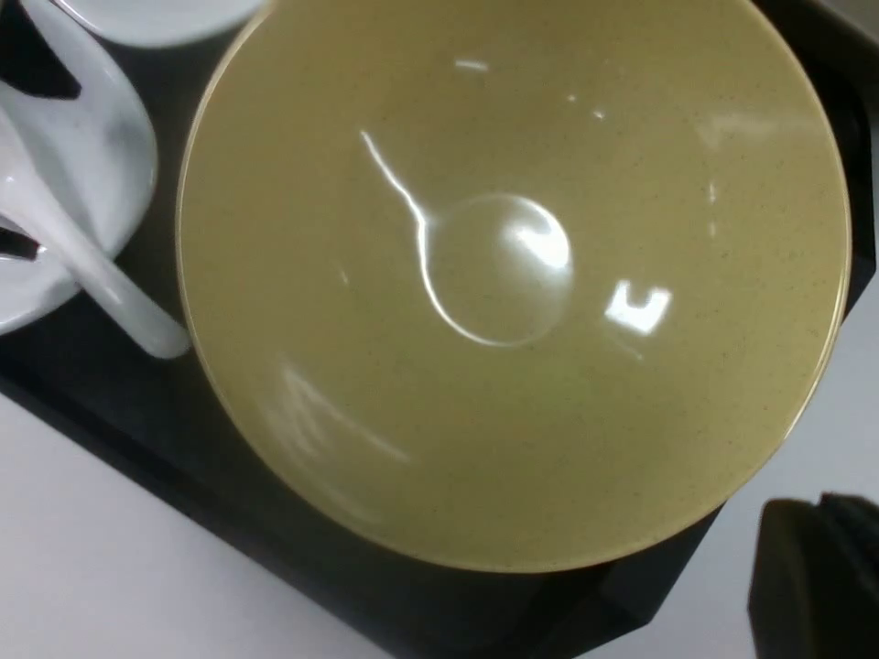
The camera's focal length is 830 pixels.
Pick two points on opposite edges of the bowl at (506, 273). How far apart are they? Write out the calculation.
Actual size: about 21.8 cm
Opposite edges: (182, 286), (846, 286)
Size in pixels = 846 - 182 = 664 px
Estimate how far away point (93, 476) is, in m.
0.345
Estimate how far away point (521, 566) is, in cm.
26.9
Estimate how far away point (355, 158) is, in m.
0.320
